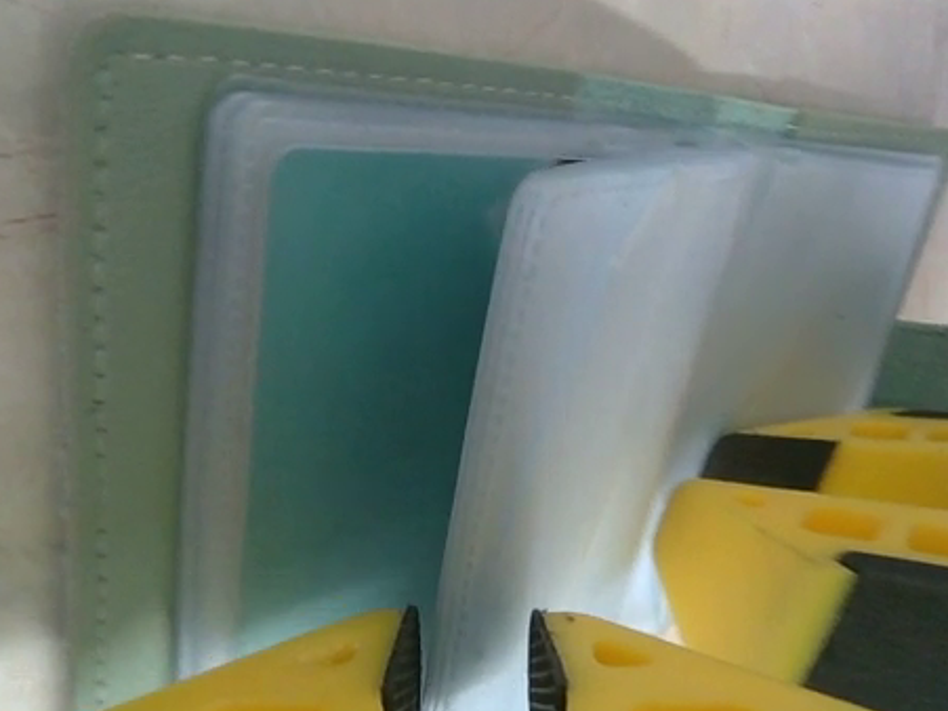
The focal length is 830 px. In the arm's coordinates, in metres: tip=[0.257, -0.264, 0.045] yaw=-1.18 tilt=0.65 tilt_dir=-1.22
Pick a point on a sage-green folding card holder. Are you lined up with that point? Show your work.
Sage-green folding card holder: pixel (127, 381)
Where the gripper would land if it went straight down: (369, 544)
Offset right in the picture ≈ -0.024 m
Offset up in the picture ≈ 0.031 m
Picture right, in the arm's axes = (cos(yaw), sin(yaw)) = (cos(-1.18), sin(-1.18)) = (0.381, -0.925)
Picture up, in the arm's axes = (-sin(yaw), cos(yaw)) = (0.925, 0.381)
Move = offset right × picture right + offset up × picture up = -0.024 × (0.381, -0.925) + 0.031 × (0.925, 0.381) = (0.020, 0.034) m
Target = tip + move = (0.257, -0.264) + (0.020, 0.034) = (0.277, -0.230) m
Distance to move = √(0.020² + 0.034²) = 0.039 m
Lined up (within 0.02 m)? 0.039 ≥ 0.02, so no
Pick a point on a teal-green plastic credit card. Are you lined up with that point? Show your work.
Teal-green plastic credit card: pixel (358, 400)
Where the gripper would land if it went straight down: (369, 544)
Offset right in the picture ≈ 0.001 m
Offset up in the picture ≈ 0.021 m
Picture right, in the arm's axes = (cos(yaw), sin(yaw)) = (cos(-1.18), sin(-1.18)) = (0.381, -0.925)
Picture up, in the arm's axes = (-sin(yaw), cos(yaw)) = (0.925, 0.381)
Move = offset right × picture right + offset up × picture up = 0.001 × (0.381, -0.925) + 0.021 × (0.925, 0.381) = (0.020, 0.007) m
Target = tip + move = (0.257, -0.264) + (0.020, 0.007) = (0.277, -0.257) m
Distance to move = √(0.020² + 0.007²) = 0.021 m
Lined up (within 0.02 m)? 0.021 ≥ 0.02, so no
